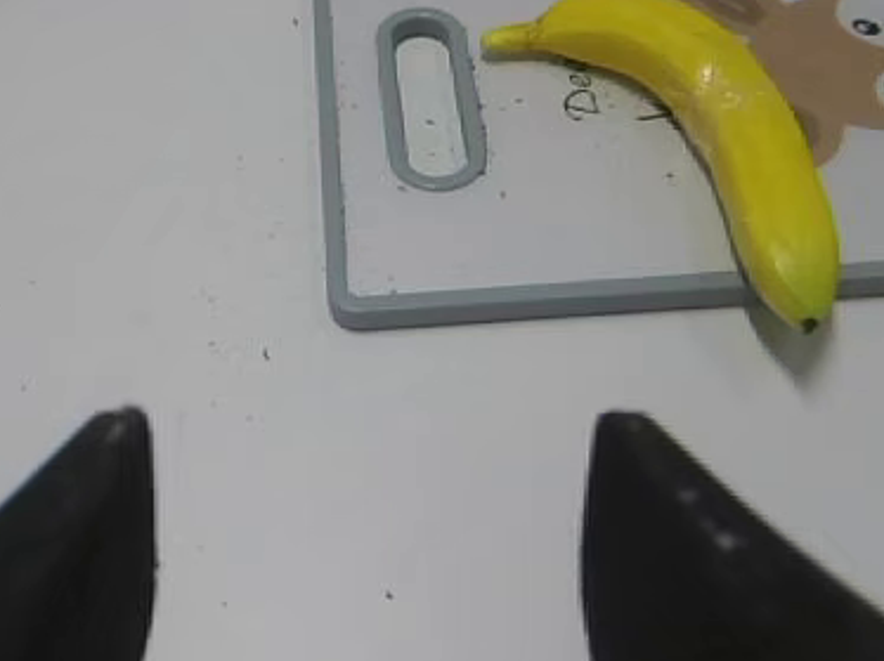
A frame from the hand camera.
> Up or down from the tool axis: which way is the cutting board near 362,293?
The gripper should go down.
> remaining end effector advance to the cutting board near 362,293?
It's 0.29 m.
